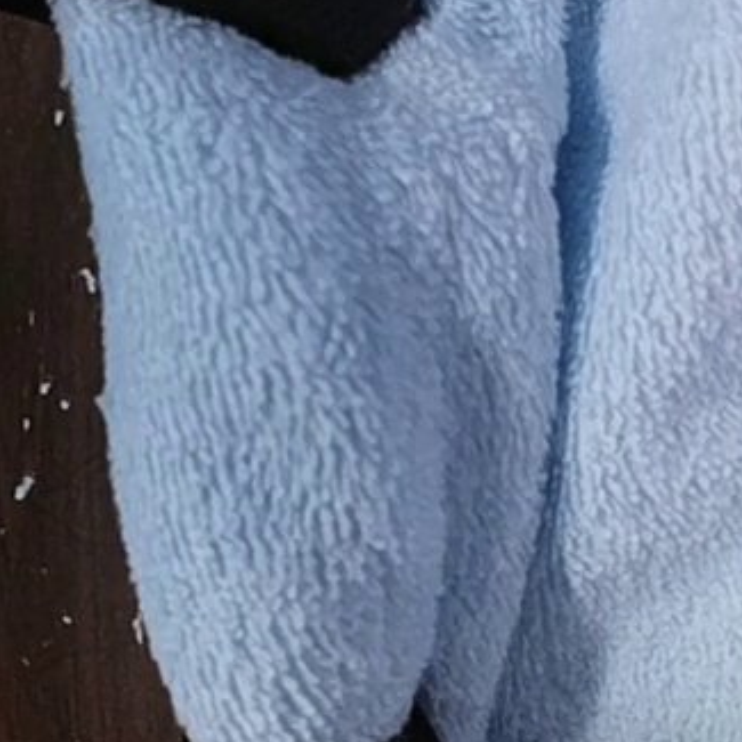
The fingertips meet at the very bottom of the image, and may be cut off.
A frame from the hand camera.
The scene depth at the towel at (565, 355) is 3.3 inches.
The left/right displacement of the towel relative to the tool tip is 1.1 inches right.
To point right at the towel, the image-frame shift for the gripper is up.
